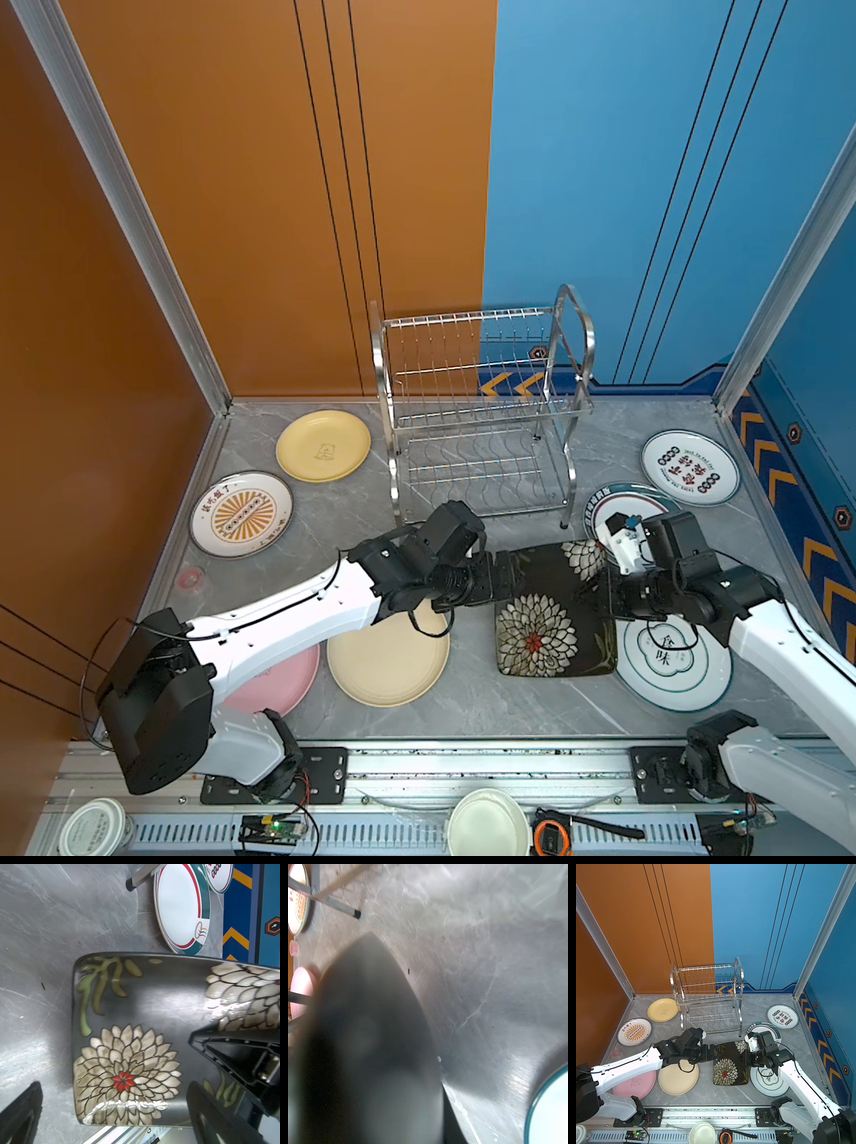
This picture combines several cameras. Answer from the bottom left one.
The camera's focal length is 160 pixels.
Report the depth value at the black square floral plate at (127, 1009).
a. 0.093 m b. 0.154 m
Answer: b.
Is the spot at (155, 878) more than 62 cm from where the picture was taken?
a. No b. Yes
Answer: a.
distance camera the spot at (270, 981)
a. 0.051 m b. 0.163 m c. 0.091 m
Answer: b.
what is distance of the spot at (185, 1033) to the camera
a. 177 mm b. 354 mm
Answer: a.
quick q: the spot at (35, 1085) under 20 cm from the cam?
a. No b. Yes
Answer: b.
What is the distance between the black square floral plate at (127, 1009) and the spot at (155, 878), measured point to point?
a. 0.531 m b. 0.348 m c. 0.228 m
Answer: c.
